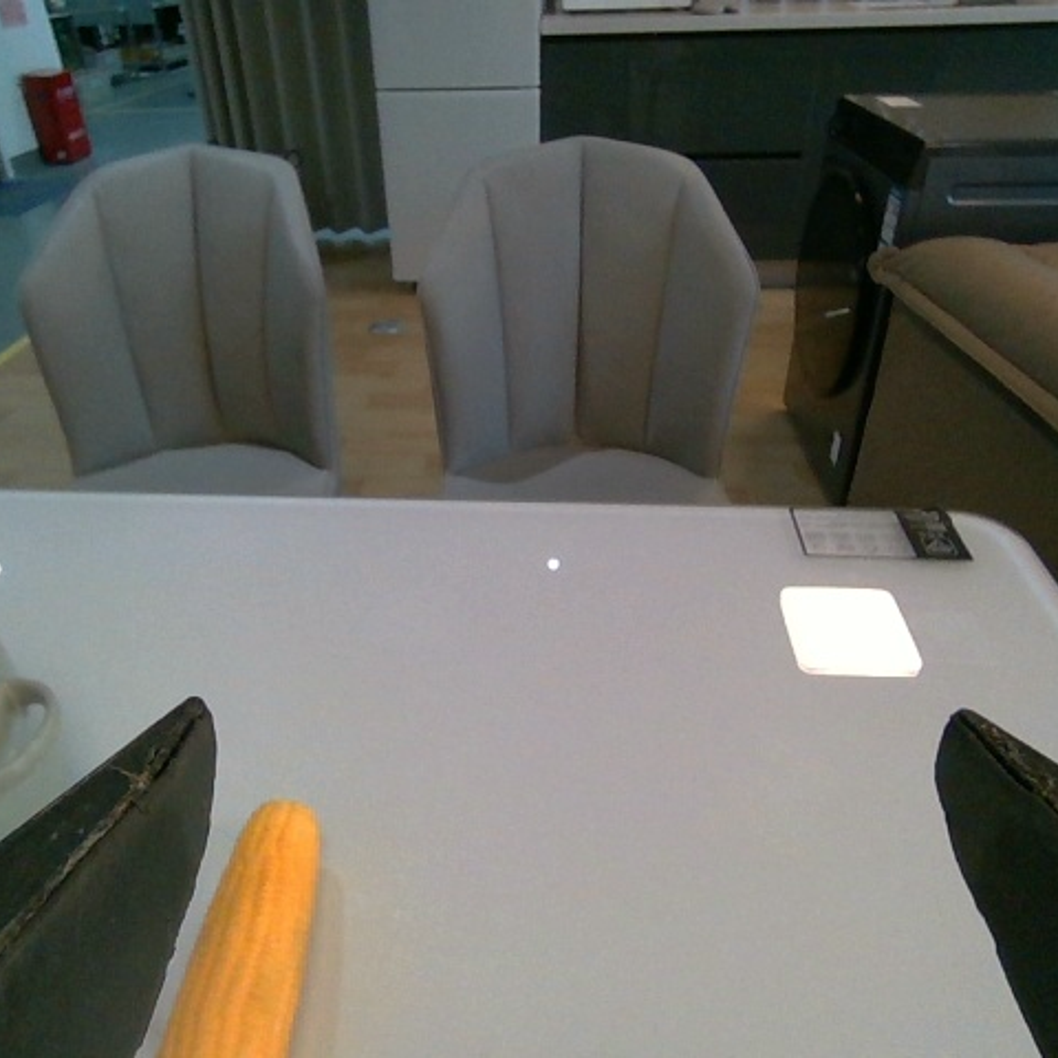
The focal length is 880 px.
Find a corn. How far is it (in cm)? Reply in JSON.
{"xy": [250, 940], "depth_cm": 38.4}
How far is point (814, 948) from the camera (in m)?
0.44
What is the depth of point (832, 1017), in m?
0.41
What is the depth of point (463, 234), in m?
1.16
